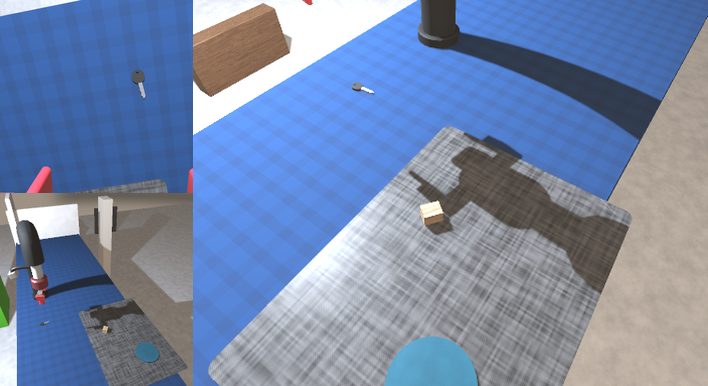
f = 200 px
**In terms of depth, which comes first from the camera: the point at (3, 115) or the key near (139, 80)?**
key near (139, 80)

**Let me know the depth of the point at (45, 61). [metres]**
0.318

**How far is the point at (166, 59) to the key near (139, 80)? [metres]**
0.053

